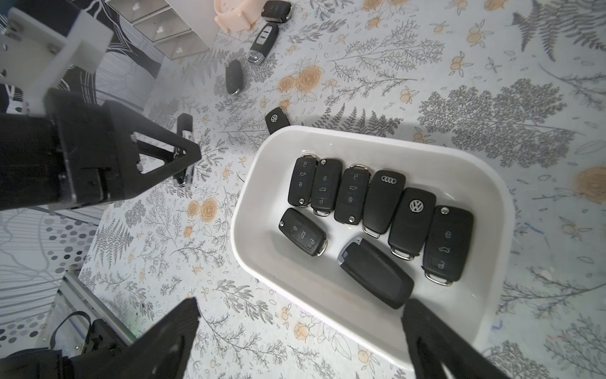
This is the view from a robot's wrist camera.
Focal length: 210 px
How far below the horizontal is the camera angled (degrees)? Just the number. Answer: 61
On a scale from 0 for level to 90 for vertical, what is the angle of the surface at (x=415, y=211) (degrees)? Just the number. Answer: 1
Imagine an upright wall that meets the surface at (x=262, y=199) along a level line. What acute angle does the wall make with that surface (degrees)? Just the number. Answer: 5
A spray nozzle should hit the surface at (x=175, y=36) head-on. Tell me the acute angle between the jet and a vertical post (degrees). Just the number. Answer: 90
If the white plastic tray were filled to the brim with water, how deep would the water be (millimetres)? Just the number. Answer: 65
